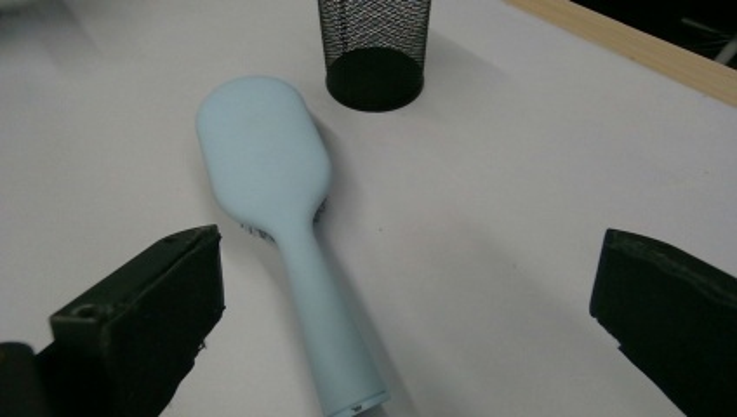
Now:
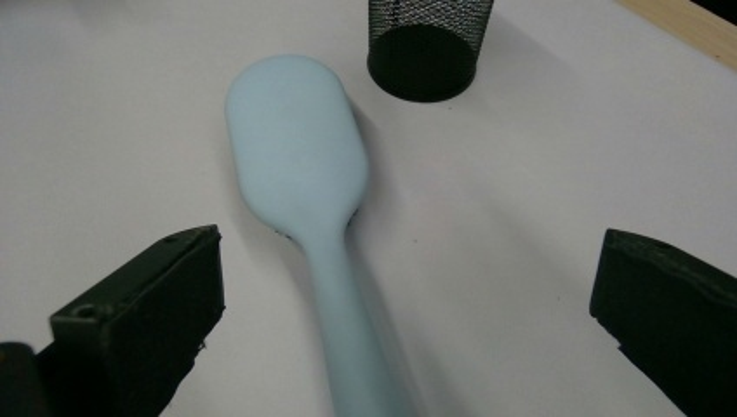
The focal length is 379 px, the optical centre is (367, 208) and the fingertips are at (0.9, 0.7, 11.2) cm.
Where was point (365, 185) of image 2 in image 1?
[329, 183]
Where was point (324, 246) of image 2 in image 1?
[295, 236]
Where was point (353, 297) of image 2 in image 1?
[324, 277]
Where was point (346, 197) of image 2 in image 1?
[312, 191]
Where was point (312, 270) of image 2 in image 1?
[284, 258]
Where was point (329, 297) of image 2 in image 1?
[302, 279]
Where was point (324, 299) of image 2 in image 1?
[297, 281]
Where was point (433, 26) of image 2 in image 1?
[380, 48]
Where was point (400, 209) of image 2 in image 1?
[364, 204]
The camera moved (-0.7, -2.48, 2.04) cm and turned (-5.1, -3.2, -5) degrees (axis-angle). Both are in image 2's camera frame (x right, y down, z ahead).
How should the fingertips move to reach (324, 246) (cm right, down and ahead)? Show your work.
In image 1: (295, 236)
Lens distortion: small
With the camera's turn undone = (295, 236) rotated by (5.1, 3.2, 5) degrees = (316, 197)
Shift in y = 197 - 246 = -49 px
Pixels from centre = 197 - 208 = -11 px
Depth = (focal length * move down - pixels from centre * move ahead) / shift = (379 * (-2.48) - (-11) * 2.04) / (-49) = (-939.92 - (-22.44)) / (-49) = -917.48 / (-49) = 18.7 cm
Right of the camera = (x - centre x) * depth / focal length = (324 - 367) * 18.7 / 379 = -2.1 cm
Down from the camera = (y - centre y) * depth / focal length = (246 - 208) * 18.7 / 379 = 1.9 cm
From the fingertips = (right, down, depth) - fingertips = (-2.1, 1.9, 18.7) - (0.9, 0.7, 11.2) = (-3.0, 1.2, 7.5) cm
Between the fingers? no
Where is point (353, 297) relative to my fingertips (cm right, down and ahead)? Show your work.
In image 1: (324, 277)
Lens distortion: small
With the camera's turn undone = (324, 277) rotated by (5.1, 3.2, 5) degrees = (341, 239)
Shift in y = 239 - 297 = -58 px
Pixels from centre = 239 - 208 = 31 px
Depth = (focal length * move down - pixels from centre * move ahead) / shift = (379 * (-2.48) - 31 * 2.04) / (-58) = (-939.92 - 63.24) / (-58) = -1003.16 / (-58) = 17.3 cm
Right of the camera = (x - centre x) * depth / focal length = (353 - 367) * 17.3 / 379 = -0.6 cm
Down from the camera = (y - centre y) * depth / focal length = (297 - 208) * 17.3 / 379 = 4.1 cm
From the fingertips = (right, down, depth) - fingertips = (-0.6, 4.1, 17.3) - (0.9, 0.7, 11.2) = (-1.5, 3.4, 6.1) cm
Between the fingers? no
